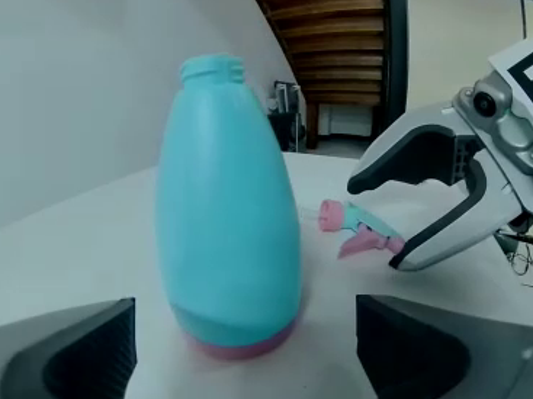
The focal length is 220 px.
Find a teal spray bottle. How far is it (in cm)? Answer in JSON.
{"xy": [224, 219], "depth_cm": 8.7}
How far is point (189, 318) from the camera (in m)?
0.101
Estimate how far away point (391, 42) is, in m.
1.301
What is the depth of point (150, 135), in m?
1.171
